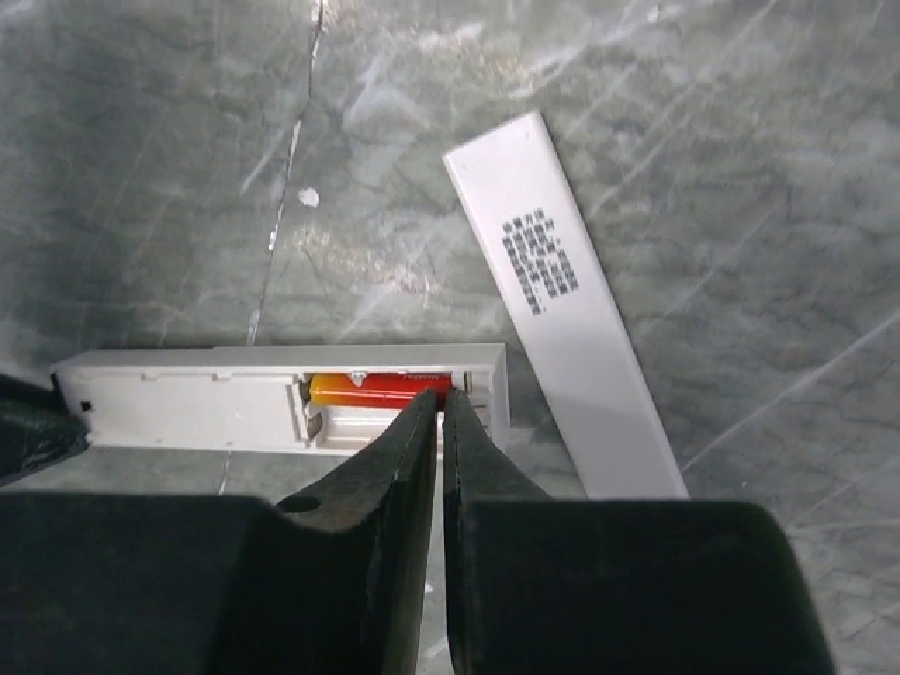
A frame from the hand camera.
the detached white back cover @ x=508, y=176 camera distance - 14.7 cm.
jaw tips to the red-orange battery forward along the gripper's pointing direction - 0.8 cm.
L/R of the red-orange battery w.r.t. gripper - Left.
the detached white back cover left or right of hand - Right.
